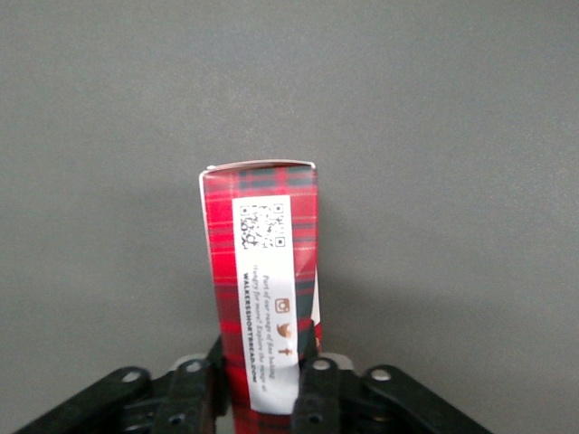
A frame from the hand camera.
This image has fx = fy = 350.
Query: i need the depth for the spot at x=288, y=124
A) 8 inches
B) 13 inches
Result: A
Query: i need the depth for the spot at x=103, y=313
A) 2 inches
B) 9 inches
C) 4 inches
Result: B
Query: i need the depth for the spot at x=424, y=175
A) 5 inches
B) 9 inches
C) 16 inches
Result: B
